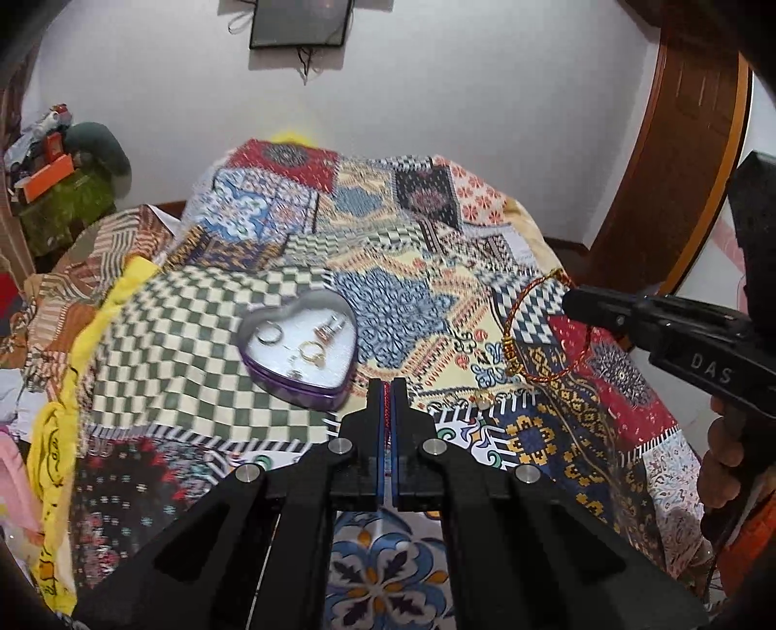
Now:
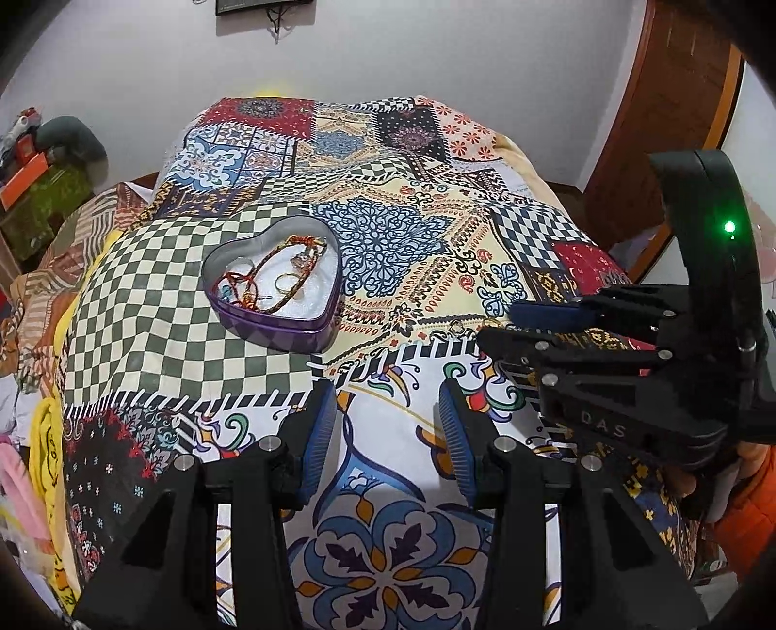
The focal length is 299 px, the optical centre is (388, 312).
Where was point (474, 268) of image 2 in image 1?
[470, 347]
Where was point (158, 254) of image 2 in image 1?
[192, 304]
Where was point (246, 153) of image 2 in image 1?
[271, 203]
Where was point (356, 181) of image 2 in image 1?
[374, 250]
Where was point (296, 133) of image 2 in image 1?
[318, 187]
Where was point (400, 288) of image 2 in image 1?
[406, 363]
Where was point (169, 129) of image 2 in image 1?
[197, 154]
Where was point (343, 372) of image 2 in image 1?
hidden
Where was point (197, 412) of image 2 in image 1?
[226, 450]
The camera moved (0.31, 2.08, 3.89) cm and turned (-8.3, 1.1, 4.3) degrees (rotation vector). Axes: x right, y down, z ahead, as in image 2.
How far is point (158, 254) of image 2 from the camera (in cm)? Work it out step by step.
Same point in image 1: (192, 304)
Lens distortion: too large to triangulate
Depth by eye ≈ 19.5 cm
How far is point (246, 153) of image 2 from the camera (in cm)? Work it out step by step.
Same point in image 1: (271, 203)
Lens distortion: too large to triangulate
Depth by eye ≈ 40.5 cm
